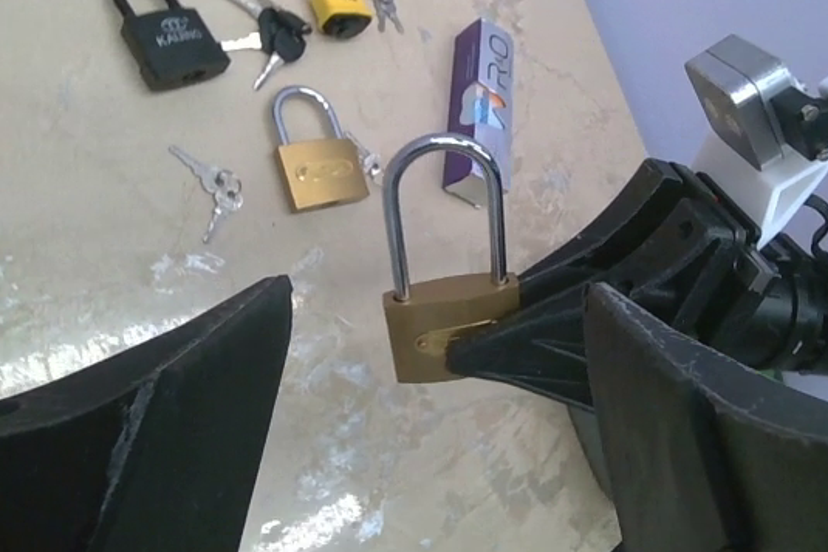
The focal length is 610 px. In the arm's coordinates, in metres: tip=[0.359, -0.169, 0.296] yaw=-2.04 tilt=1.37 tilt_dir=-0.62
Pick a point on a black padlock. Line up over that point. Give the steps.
Black padlock: pixel (174, 48)
Where the gripper would land: (146, 413)
Gap right in the image ≈ -0.043 m (measured in the arm's xy plane; from this camera angle, the point appears right of the landing spot)
Gap up in the image ≈ 0.227 m
Image right, in the arm's axes = (cos(yaw), sin(yaw)) = (cos(-2.04), sin(-2.04)) = (-0.452, -0.892)
Image up, in the arm's axes = (-sin(yaw), cos(yaw)) = (0.892, -0.452)
Move = gap right × image right + gap up × image up = -0.043 × (-0.452, -0.892) + 0.227 × (0.892, -0.452) = (0.222, -0.064) m
Goal = tip + move = (0.359, -0.169) + (0.222, -0.064) = (0.581, -0.233) m
Distance to move = √(0.222² + (-0.064)²) = 0.231 m
Lined up before moving (within 0.02 m)? 0.231 ≥ 0.02, so no
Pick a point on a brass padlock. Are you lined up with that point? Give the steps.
Brass padlock: pixel (429, 313)
Where the gripper would land: (146, 413)
Gap right in the image ≈ 0.056 m
Gap up in the image ≈ 0.025 m
Image right, in the arm's axes = (cos(yaw), sin(yaw)) = (cos(-2.04), sin(-2.04)) = (-0.452, -0.892)
Image up, in the arm's axes = (-sin(yaw), cos(yaw)) = (0.892, -0.452)
Move = gap right × image right + gap up × image up = 0.056 × (-0.452, -0.892) + 0.025 × (0.892, -0.452) = (-0.003, -0.061) m
Goal = tip + move = (0.359, -0.169) + (-0.003, -0.061) = (0.356, -0.230) m
Distance to move = √((-0.003)² + (-0.061)²) = 0.061 m
Lined up (within 0.02 m)? 0.061 ≥ 0.02, so no
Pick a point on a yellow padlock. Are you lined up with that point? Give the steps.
Yellow padlock: pixel (342, 11)
Where the gripper would land: (146, 413)
Gap right in the image ≈ 0.072 m
Gap up in the image ≈ 0.327 m
Image right, in the arm's axes = (cos(yaw), sin(yaw)) = (cos(-2.04), sin(-2.04)) = (-0.452, -0.892)
Image up, in the arm's axes = (-sin(yaw), cos(yaw)) = (0.892, -0.452)
Move = gap right × image right + gap up × image up = 0.072 × (-0.452, -0.892) + 0.327 × (0.892, -0.452) = (0.259, -0.212) m
Goal = tip + move = (0.359, -0.169) + (0.259, -0.212) = (0.618, -0.381) m
Distance to move = √(0.259² + (-0.212)²) = 0.335 m
Lined up (within 0.02 m)? 0.335 ≥ 0.02, so no
